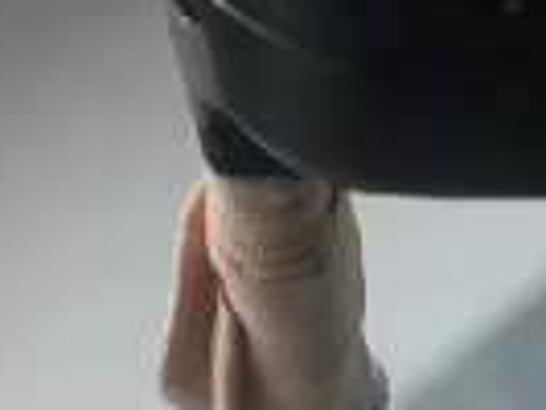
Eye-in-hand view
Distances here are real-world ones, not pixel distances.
**Question:** Checking: how far is the spot at pixel (465, 346) from the spot at pixel (478, 256)?
**Answer:** 5 cm

**Question:** If you stretched a string from the spot at pixel (424, 248) straight to the spot at pixel (100, 395), how long would it be?
**Answer:** 13 cm

**Question:** Looking at this photo, what's the depth of the spot at pixel (100, 395)?
**Answer:** 42 cm

**Question:** How far away from the viewer does the spot at pixel (461, 383) sit?
**Answer:** 40 cm

**Question:** What is the depth value of the spot at pixel (424, 248)?
**Answer:** 46 cm

**Question:** distance from camera to the spot at pixel (478, 256)?
**Answer:** 45 cm

**Question:** Could you tell me how far apart the spot at pixel (511, 248) and the spot at pixel (461, 383) really are?
**Answer:** 7 cm

**Question:** Work out how far the spot at pixel (465, 346) is from the camera's viewpoint.
**Answer:** 41 cm

